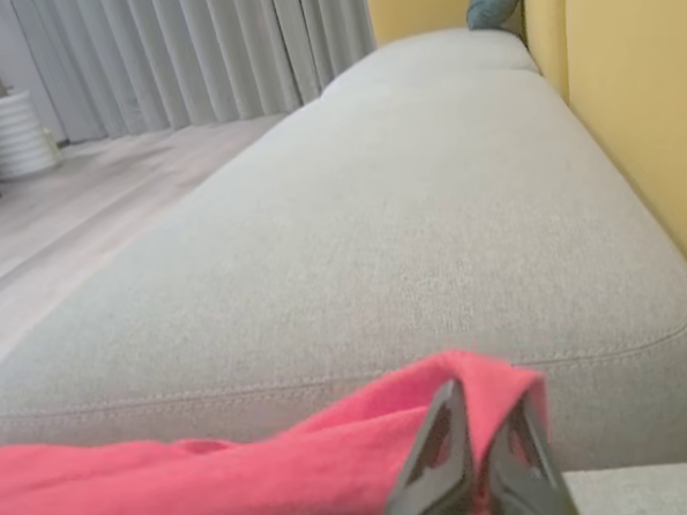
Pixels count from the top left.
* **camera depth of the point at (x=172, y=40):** 3.64 meters
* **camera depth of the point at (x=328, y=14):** 3.41 meters
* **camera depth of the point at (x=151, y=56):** 3.71 meters
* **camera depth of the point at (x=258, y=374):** 0.38 meters
